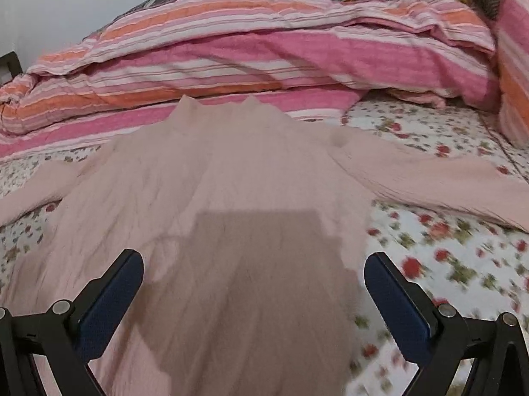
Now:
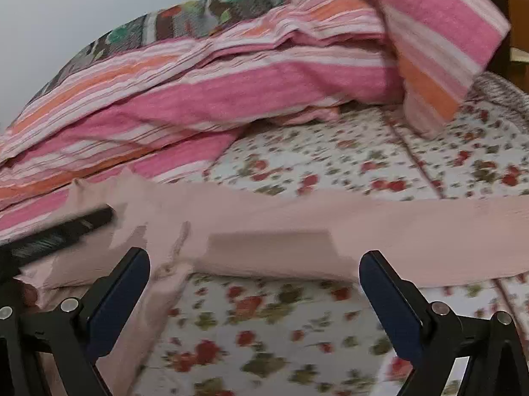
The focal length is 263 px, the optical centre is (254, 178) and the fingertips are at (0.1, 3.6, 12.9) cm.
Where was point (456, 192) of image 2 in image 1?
out of view
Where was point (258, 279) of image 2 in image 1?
[436, 212]
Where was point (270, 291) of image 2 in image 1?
[451, 221]
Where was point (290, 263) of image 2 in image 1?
[455, 203]
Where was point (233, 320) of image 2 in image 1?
[429, 241]
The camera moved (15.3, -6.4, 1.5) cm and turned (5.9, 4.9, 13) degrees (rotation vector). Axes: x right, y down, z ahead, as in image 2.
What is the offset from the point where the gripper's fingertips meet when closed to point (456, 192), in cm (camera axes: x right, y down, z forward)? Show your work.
In image 1: out of view, so can't triangulate
Estimated depth ≈ 20.7 cm
Right of the camera ≈ 20.4 cm
Down from the camera ≈ 1.4 cm
From the fingertips = (right, down, depth) − fingertips = (20.4, 1.4, 20.7) − (0.1, 3.6, 12.9) = (20.3, -2.2, 7.8) cm
Between the fingers? no
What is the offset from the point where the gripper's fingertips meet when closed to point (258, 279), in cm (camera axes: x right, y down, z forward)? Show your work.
In image 1: (436, 212)
Lens distortion: too large to triangulate
Estimated depth ≈ 19.2 cm
Right of the camera ≈ 0.3 cm
Down from the camera ≈ 7.9 cm
From the fingertips = (right, down, depth) − fingertips = (0.3, 7.9, 19.2) − (0.1, 3.6, 12.9) = (0.2, 4.3, 6.3) cm
Between the fingers? no
